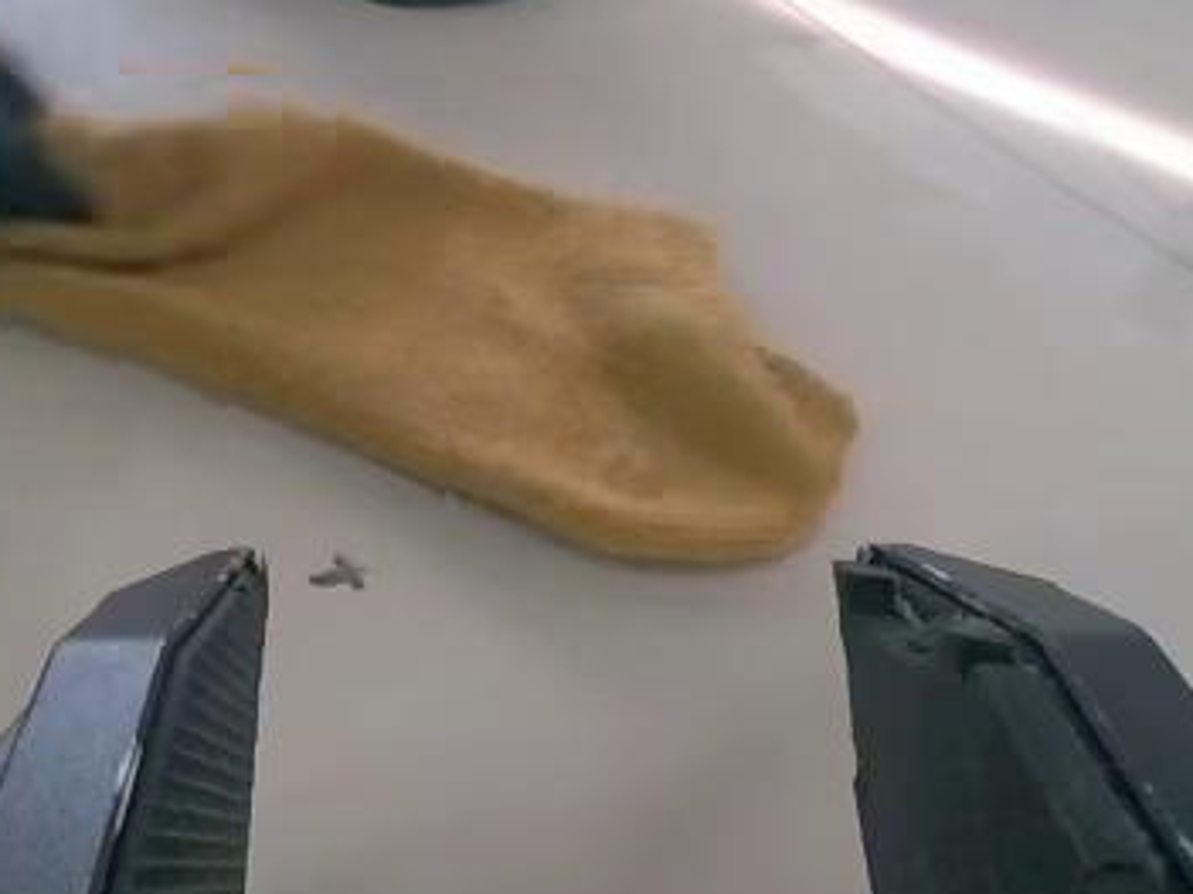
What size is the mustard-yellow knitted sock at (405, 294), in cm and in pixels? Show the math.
Actual size ≈ 15.0 cm
Opposite edges: (57, 158), (839, 463)
Size in the image = √((839 - 57)² + (463 - 158)²) = 839 px
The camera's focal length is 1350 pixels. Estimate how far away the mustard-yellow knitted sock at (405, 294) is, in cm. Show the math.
Distance from the camera = focal length · actual size / size in the image = 1350 · 15.0 / 839 = 24.1 cm
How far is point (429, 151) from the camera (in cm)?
26.5
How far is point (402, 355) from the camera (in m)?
0.237
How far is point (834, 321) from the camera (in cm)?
26.5
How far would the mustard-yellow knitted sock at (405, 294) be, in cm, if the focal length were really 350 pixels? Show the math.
Distance from the camera = focal length · actual size / size in the image = 350 · 15.0 / 839 = 6.3 cm
